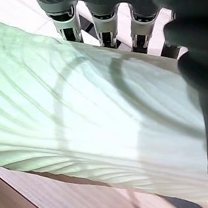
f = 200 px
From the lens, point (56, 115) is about 110mm away.
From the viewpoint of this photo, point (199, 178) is 98mm away.
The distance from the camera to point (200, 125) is 94mm.
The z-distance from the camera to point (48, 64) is 117mm.
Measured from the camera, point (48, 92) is 113mm away.
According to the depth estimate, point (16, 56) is 122mm from the camera.
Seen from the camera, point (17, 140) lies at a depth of 113mm.
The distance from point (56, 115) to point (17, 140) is 25mm.
